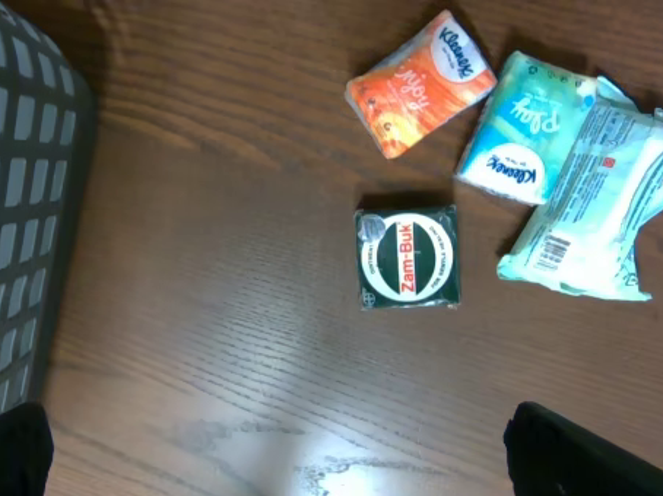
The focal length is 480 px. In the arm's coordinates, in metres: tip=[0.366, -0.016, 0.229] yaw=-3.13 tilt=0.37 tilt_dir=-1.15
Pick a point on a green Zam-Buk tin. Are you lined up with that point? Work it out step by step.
Green Zam-Buk tin: at (408, 258)
Going straight down, the gripper lands at: (325, 270)
Error right in the image ≈ 0.052 m
Error up in the image ≈ 0.013 m
Image right, in the arm's axes = (cos(yaw), sin(yaw)) = (cos(-3.13), sin(-3.13)) = (-1.000, -0.012)
Image up, in the arm's axes = (-sin(yaw), cos(yaw)) = (0.012, -1.000)
Move = error right · image right + error up · image up = 0.052 · (-1.000, -0.012) + 0.013 · (0.012, -1.000) = (-0.052, -0.014) m
New position = tip + move = (0.366, -0.016) + (-0.052, -0.014) = (0.314, -0.030) m
Distance to move = √((-0.052)² + (-0.014)²) = 0.054 m
Lined up (within 0.02 m)? 0.054 ≥ 0.02, so no
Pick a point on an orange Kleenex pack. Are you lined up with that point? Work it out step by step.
Orange Kleenex pack: at (419, 85)
Going straight down, the gripper lands at: (325, 270)
Error right in the image ≈ 0.052 m
Error up in the image ≈ 0.114 m
Image right, in the arm's axes = (cos(yaw), sin(yaw)) = (cos(-3.13), sin(-3.13)) = (-1.000, -0.012)
Image up, in the arm's axes = (-sin(yaw), cos(yaw)) = (0.012, -1.000)
Move = error right · image right + error up · image up = 0.052 · (-1.000, -0.012) + 0.114 · (0.012, -1.000) = (-0.051, -0.115) m
New position = tip + move = (0.366, -0.016) + (-0.051, -0.115) = (0.315, -0.131) m
Distance to move = √((-0.051)² + (-0.115)²) = 0.126 m
Lined up (within 0.02 m)? 0.126 ≥ 0.02, so no
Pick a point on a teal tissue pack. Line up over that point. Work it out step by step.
Teal tissue pack: at (527, 130)
Going straight down, the gripper lands at: (325, 270)
Error right in the image ≈ 0.114 m
Error up in the image ≈ 0.090 m
Image right, in the arm's axes = (cos(yaw), sin(yaw)) = (cos(-3.13), sin(-3.13)) = (-1.000, -0.012)
Image up, in the arm's axes = (-sin(yaw), cos(yaw)) = (0.012, -1.000)
Move = error right · image right + error up · image up = 0.114 · (-1.000, -0.012) + 0.090 · (0.012, -1.000) = (-0.113, -0.091) m
New position = tip + move = (0.366, -0.016) + (-0.113, -0.091) = (0.253, -0.107) m
Distance to move = √((-0.113)² + (-0.091)²) = 0.145 m
Lined up already (within 0.02 m)? 0.145 ≥ 0.02, so no
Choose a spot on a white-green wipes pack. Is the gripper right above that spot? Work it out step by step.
White-green wipes pack: at (606, 197)
Going straight down, the gripper lands at: (325, 270)
Error right in the image ≈ 0.156 m
Error up in the image ≈ 0.052 m
Image right, in the arm's axes = (cos(yaw), sin(yaw)) = (cos(-3.13), sin(-3.13)) = (-1.000, -0.012)
Image up, in the arm's axes = (-sin(yaw), cos(yaw)) = (0.012, -1.000)
Move = error right · image right + error up · image up = 0.156 · (-1.000, -0.012) + 0.052 · (0.012, -1.000) = (-0.155, -0.054) m
New position = tip + move = (0.366, -0.016) + (-0.155, -0.054) = (0.211, -0.070) m
Distance to move = √((-0.155)² + (-0.054)²) = 0.164 m
Lined up (within 0.02 m)? 0.164 ≥ 0.02, so no
